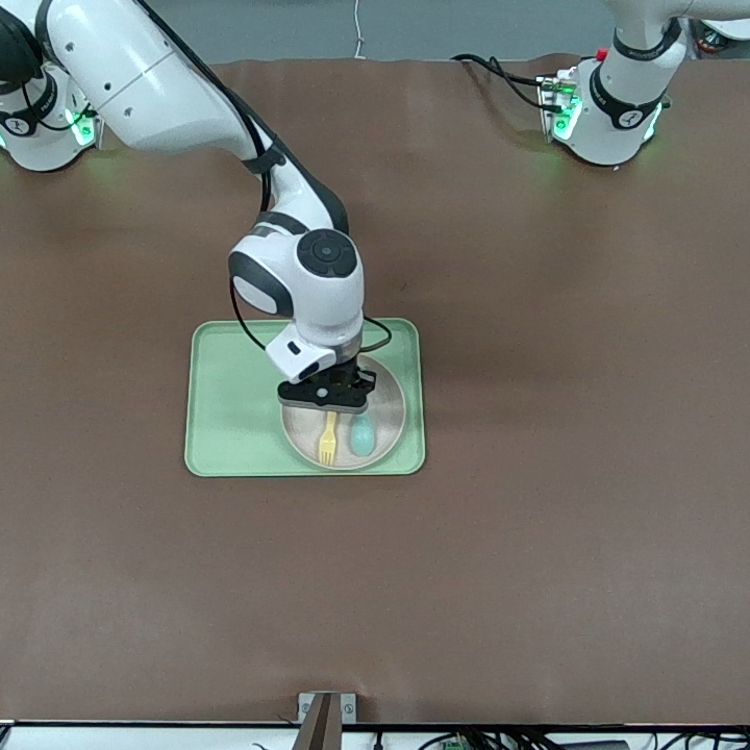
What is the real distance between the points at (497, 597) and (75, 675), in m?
0.624
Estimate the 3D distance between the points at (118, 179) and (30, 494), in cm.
59.8
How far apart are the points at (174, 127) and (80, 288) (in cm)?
55.2
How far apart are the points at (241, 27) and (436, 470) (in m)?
2.084
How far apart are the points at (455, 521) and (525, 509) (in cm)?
11.1
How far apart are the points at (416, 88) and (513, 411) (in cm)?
67.8
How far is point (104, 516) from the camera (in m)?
1.077
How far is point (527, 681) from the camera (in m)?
0.974
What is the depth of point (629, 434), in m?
1.101
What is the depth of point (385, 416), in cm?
110.4
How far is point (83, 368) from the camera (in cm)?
116.6
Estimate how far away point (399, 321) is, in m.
1.175
